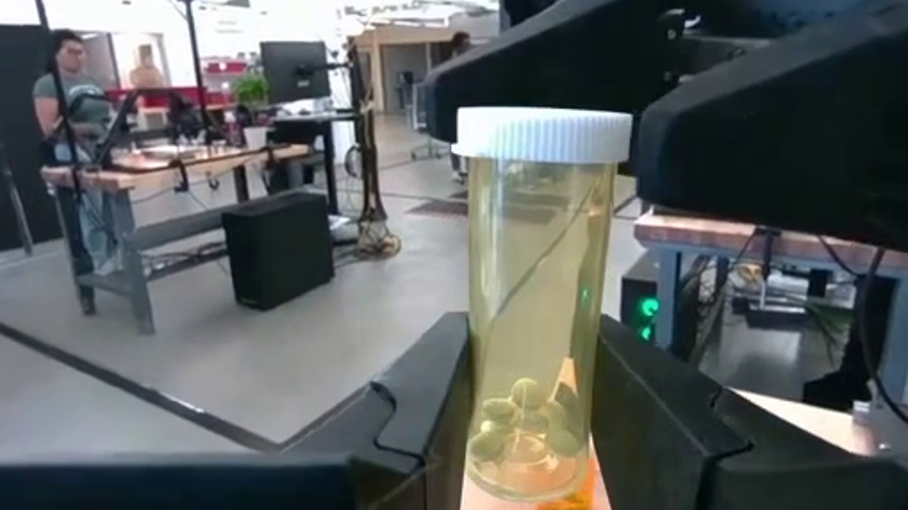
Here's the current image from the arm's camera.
Input: What is the longest dimension of the white cap @ column 553, row 136? Tell me briefly.
Output: Probably 1.0 inches.
